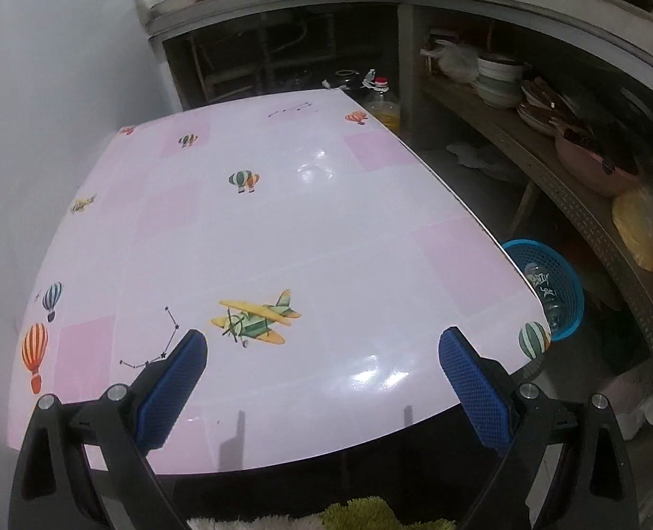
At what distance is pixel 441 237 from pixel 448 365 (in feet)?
0.57

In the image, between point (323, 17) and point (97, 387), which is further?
point (323, 17)

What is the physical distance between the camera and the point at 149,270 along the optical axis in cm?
26.2

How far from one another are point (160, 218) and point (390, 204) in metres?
0.27

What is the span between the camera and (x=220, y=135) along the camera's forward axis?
1.438 feet

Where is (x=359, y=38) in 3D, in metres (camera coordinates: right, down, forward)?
(0.180, -1.190, 1.190)

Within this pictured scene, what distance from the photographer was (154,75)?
0.84 metres

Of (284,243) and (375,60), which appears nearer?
(284,243)

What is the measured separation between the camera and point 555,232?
0.78 meters

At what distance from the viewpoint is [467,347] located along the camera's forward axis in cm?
9.2

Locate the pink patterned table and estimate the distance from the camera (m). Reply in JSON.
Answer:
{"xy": [275, 235], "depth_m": 0.275}

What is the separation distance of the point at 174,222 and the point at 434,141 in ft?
3.89

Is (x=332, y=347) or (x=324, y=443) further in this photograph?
(x=332, y=347)

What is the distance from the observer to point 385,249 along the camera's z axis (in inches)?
9.90

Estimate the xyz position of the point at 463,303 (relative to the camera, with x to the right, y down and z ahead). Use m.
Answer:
(0.106, 0.031, 0.208)

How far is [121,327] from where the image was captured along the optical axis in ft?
0.72

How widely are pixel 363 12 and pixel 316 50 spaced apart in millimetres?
338

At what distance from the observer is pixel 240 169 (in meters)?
0.36
